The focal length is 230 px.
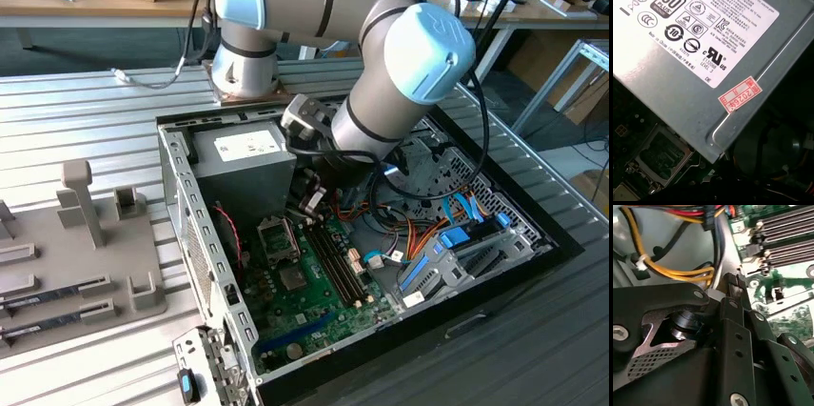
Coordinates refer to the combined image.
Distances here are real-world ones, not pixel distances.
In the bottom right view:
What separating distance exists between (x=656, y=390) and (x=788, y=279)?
13.6 cm

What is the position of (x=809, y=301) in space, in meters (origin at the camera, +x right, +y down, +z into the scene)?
(0.071, -0.003, 0.171)

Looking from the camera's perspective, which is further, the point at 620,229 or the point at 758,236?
the point at 620,229

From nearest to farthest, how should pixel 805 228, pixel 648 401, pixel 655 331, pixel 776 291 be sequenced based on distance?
pixel 648 401 < pixel 655 331 < pixel 805 228 < pixel 776 291

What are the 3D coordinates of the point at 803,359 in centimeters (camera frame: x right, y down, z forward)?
(4.3, 2.6, 11.0)

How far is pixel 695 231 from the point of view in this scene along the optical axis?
0.576 feet

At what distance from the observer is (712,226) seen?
0.413 ft

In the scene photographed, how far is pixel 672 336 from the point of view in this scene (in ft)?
0.363

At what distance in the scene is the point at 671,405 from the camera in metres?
0.062

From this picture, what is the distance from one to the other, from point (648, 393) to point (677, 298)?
0.050 m

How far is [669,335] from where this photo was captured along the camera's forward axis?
0.110 metres

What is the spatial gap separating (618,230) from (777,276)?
12.8 centimetres

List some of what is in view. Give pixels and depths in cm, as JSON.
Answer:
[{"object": "metal latch bar", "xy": [802, 298], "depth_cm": 17.4}]

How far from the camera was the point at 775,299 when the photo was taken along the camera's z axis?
17.4 centimetres

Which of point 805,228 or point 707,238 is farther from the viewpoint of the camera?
point 707,238

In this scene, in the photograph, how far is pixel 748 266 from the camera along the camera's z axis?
150mm

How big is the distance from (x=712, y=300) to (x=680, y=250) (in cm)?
7.9

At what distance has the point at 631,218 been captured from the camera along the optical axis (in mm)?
144
